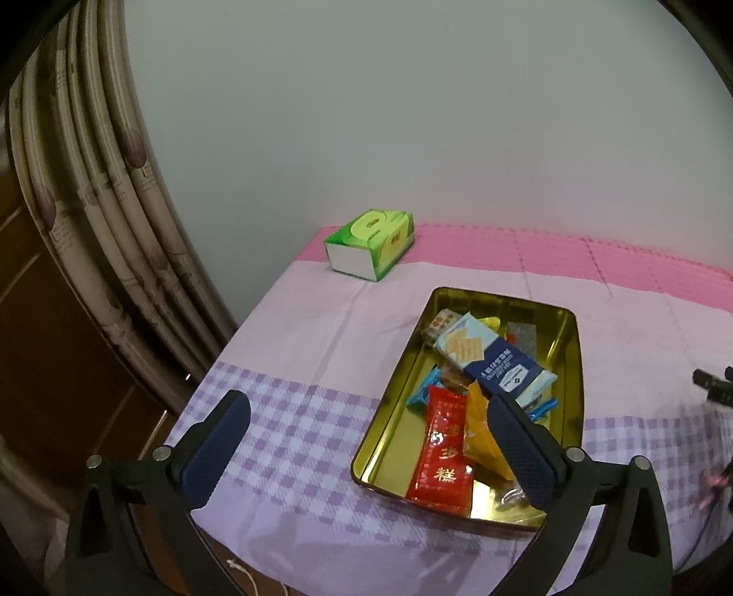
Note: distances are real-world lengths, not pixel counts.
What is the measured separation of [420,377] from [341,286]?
0.209m

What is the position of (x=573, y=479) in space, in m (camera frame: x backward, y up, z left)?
(-0.051, -0.046, -0.056)

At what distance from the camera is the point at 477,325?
28.1 cm

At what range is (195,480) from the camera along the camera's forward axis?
0.194ft

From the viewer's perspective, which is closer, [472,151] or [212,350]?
[472,151]

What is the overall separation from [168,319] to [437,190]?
0.858 metres

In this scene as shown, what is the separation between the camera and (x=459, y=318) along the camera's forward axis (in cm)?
31.7

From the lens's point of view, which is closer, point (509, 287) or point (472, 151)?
point (509, 287)

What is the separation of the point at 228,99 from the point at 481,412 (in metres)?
0.729

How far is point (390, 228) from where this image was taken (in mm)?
435

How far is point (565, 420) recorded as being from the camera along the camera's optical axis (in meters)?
0.215

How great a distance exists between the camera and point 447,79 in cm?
34.1

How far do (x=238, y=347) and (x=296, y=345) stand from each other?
94 mm

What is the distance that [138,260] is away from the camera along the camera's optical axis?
24.72 inches

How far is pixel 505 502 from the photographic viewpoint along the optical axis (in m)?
0.172

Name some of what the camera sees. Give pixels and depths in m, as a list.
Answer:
- red packet (442, 454): 0.205 m
- blue cracker pack (493, 362): 0.244 m
- gold tin tray (571, 381): 0.226 m
- green tissue box (371, 243): 0.407 m
- orange packet (481, 436): 0.182 m

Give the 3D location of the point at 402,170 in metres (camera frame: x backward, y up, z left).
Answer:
(-0.490, 0.268, -0.067)

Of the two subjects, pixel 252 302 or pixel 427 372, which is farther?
pixel 252 302
